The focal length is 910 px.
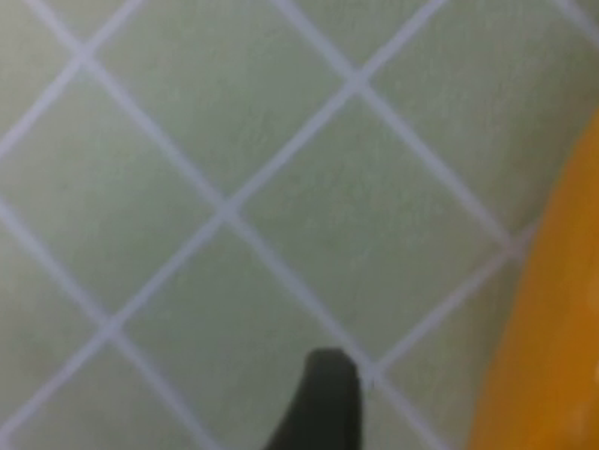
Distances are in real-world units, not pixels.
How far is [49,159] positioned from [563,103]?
12.4cm

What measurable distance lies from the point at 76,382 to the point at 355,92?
0.102 meters

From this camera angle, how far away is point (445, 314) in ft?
0.696

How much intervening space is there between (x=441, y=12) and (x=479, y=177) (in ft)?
0.124

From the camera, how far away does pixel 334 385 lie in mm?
103

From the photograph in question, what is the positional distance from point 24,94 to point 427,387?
0.122 meters

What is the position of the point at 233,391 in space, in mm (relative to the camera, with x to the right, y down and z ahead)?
(-16, 41, 225)

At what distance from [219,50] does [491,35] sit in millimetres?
63

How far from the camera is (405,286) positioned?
0.214 meters

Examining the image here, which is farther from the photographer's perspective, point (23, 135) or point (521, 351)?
point (23, 135)

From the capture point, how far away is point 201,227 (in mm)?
224

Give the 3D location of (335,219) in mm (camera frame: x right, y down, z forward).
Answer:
(9, -1, 216)

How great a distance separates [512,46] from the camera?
20.4 centimetres

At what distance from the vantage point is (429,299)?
21.3 cm

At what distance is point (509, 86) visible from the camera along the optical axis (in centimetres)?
20.5

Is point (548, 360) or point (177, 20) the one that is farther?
point (177, 20)

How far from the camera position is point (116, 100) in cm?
22.5

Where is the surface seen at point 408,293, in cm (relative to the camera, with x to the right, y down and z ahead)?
(2.5, 1.6, 21.4)

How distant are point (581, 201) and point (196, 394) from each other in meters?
0.109

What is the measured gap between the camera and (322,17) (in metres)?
0.213
